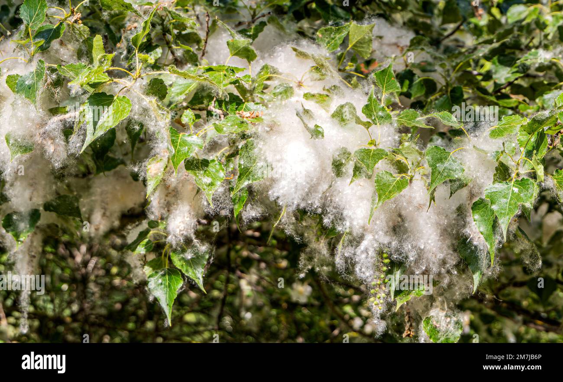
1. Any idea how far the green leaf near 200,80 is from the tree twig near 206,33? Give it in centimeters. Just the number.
14.2
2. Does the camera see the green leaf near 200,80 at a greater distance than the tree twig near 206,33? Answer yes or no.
no
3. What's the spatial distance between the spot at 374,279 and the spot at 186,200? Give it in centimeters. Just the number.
22.1
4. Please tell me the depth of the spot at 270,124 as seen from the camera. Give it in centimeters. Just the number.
69.4
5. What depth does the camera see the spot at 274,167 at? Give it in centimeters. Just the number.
68.1
